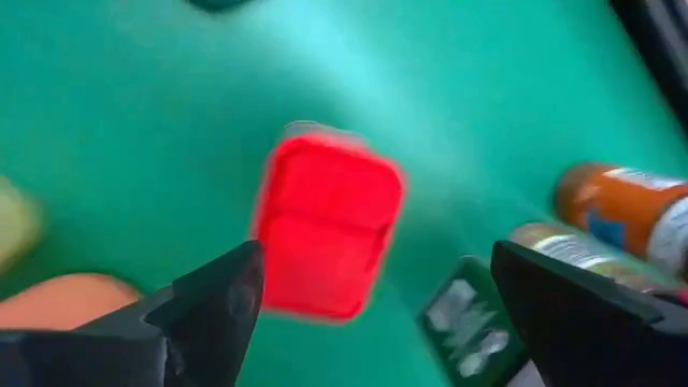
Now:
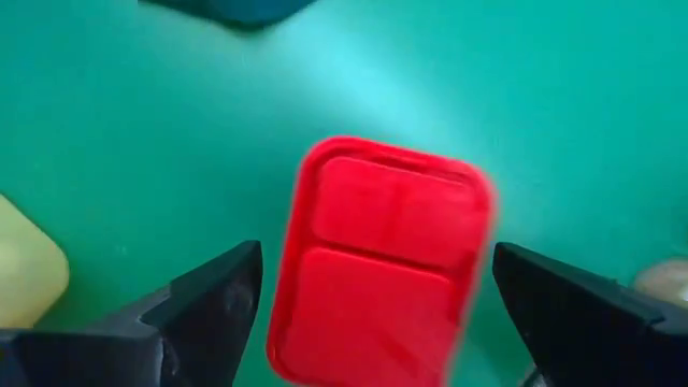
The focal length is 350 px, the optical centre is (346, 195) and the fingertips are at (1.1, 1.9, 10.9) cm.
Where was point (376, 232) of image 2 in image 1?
[325, 205]
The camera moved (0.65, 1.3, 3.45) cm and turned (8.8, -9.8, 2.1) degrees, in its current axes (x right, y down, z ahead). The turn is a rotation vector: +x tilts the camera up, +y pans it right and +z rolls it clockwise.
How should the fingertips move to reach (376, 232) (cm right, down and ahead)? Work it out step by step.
Same point in image 1: (325, 205)
Lens distortion: small
With the camera's turn undone = (325, 205) rotated by (-8.8, 9.8, -2.1) degrees = (387, 259)
Shift in y = 259 - 232 = 27 px
Pixels from centre = 259 - 195 = 64 px
Depth = (focal length * move down - pixels from centre * move ahead) / shift = (350 * 1.3 - 64 * 3.45) / 27 = (455 - 220.8) / 27 = 234.2 / 27 = 8.7 cm
Right of the camera = (x - centre x) * depth / focal length = (376 - 346) * 8.7 / 350 = 0.7 cm
Down from the camera = (y - centre y) * depth / focal length = (232 - 195) * 8.7 / 350 = 0.9 cm
From the fingertips = (right, down, depth) - fingertips = (0.7, 0.9, 8.7) - (1.1, 1.9, 10.9) = (-0.4, -1.0, -2.2) cm
Would closing now pinch that exact spot? maybe
